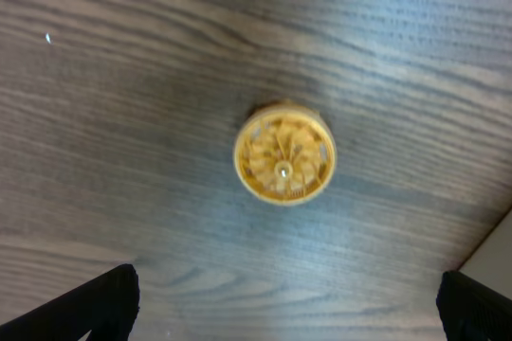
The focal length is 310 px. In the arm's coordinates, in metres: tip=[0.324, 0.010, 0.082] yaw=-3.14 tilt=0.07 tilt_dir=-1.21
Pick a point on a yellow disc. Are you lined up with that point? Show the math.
Yellow disc: pixel (285, 145)
Spot straight below the gripper: (292, 186)
Gap right in the picture ≈ -0.004 m
Gap up in the picture ≈ 0.022 m
Picture right, in the arm's axes = (cos(yaw), sin(yaw)) = (cos(-3.14), sin(-3.14)) = (-1.000, -0.002)
Picture up, in the arm's axes = (-sin(yaw), cos(yaw)) = (0.002, -1.000)
Move = gap right · picture right + gap up · picture up = -0.004 · (-1.000, -0.002) + 0.022 · (0.002, -1.000) = (0.004, -0.022) m
Goal = tip + move = (0.324, 0.010) + (0.004, -0.022) = (0.328, -0.012) m
Distance to move = √(0.004² + (-0.022)²) = 0.022 m
Lined up (within 0.02 m)? 0.022 ≥ 0.02, so no
